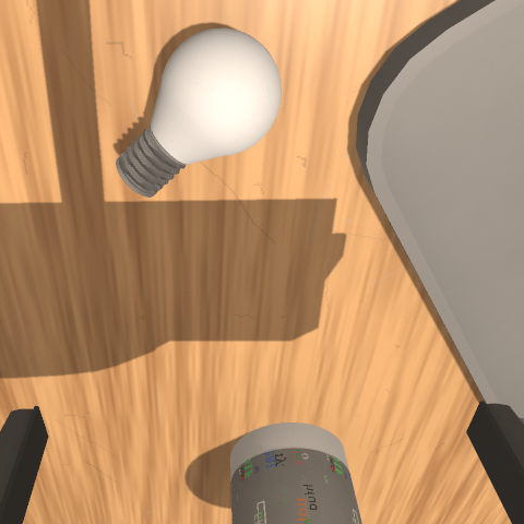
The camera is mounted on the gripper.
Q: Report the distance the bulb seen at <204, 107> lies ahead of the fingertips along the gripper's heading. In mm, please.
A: 54
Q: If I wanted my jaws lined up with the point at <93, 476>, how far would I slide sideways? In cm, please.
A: 7.6 left
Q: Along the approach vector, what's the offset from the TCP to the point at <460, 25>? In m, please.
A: 0.072
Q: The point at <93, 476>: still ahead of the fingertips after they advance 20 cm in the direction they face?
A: No.
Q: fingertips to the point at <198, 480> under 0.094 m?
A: No.
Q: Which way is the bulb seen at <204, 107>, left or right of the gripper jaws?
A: left
